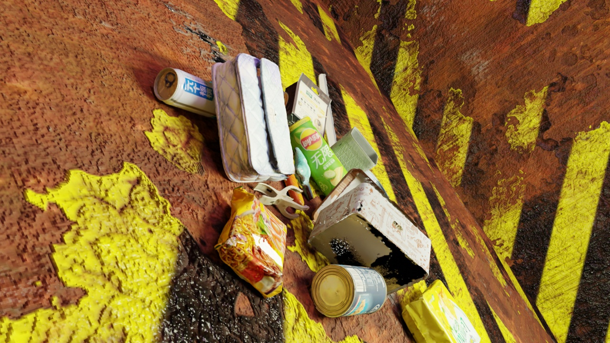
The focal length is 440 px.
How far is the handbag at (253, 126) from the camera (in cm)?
68.9
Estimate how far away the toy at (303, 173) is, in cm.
85.0
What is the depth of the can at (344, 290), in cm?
66.6
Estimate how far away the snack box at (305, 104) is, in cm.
103.0
